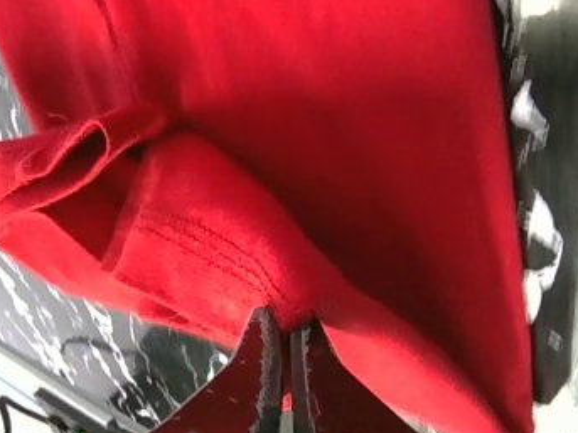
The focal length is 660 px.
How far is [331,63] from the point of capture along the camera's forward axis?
186 mm

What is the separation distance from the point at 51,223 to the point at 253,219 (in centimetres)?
8.0

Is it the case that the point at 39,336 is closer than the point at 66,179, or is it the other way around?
the point at 66,179

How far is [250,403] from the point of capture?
9.0 centimetres

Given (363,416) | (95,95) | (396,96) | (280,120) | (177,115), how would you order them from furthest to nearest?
1. (95,95)
2. (177,115)
3. (280,120)
4. (396,96)
5. (363,416)

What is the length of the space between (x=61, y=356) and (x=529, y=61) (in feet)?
1.662

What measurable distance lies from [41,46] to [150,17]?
0.075 m

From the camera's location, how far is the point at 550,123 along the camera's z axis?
0.163 metres

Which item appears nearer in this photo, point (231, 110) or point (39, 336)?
point (231, 110)

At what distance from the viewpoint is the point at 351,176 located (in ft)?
0.674

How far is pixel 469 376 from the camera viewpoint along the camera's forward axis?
21.8cm

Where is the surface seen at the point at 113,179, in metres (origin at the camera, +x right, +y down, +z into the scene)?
(-0.059, -0.012, 0.224)

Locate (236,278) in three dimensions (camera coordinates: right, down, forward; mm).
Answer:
(-14, 16, 172)

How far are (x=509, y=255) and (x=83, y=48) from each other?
0.171m

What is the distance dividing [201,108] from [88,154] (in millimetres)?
41

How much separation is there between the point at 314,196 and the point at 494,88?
7.5 cm

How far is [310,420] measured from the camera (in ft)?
0.276

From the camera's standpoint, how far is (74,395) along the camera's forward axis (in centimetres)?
61.7

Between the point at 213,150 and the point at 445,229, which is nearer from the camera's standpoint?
the point at 445,229

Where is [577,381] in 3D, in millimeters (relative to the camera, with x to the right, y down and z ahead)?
(91, 52, 204)

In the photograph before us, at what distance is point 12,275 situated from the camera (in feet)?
1.711

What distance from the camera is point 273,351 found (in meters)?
0.113

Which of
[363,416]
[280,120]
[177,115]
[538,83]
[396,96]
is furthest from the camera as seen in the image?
[177,115]
